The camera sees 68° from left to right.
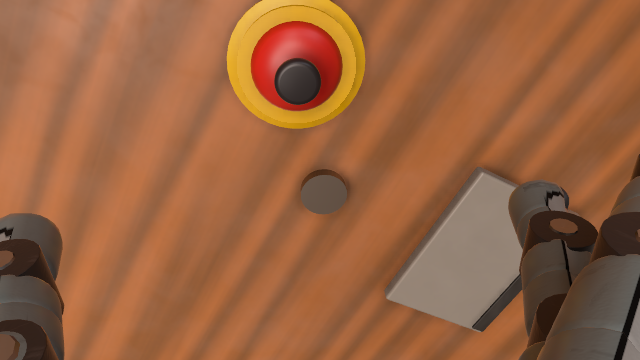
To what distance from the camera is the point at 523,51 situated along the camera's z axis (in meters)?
0.370

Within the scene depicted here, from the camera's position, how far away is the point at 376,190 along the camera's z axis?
0.426 meters

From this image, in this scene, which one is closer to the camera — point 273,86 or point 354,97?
point 273,86

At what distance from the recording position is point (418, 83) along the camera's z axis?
1.240ft

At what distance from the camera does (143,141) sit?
388 millimetres

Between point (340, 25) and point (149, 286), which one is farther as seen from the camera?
point (149, 286)

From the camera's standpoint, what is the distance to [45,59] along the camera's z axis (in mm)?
351

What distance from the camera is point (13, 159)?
389 mm

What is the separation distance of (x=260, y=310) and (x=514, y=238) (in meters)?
0.258

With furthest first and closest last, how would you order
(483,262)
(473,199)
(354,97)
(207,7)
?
(483,262) > (473,199) > (354,97) > (207,7)

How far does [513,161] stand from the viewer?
419 mm

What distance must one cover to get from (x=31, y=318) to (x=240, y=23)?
291 millimetres

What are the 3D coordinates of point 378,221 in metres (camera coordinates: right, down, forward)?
(0.054, 0.038, 0.443)

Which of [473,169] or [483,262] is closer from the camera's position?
[473,169]

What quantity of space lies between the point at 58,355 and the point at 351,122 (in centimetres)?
32.2

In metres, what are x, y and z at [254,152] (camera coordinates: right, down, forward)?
(-0.055, -0.023, 0.399)

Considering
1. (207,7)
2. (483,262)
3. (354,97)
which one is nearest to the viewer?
(207,7)

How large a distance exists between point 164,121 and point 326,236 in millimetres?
176

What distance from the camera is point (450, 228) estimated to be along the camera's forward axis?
0.434 metres

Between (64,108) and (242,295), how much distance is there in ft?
0.769

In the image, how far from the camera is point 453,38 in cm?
36.2

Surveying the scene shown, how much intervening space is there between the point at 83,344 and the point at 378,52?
41.7 cm

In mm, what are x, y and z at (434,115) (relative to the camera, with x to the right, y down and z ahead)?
(94, -53, 393)
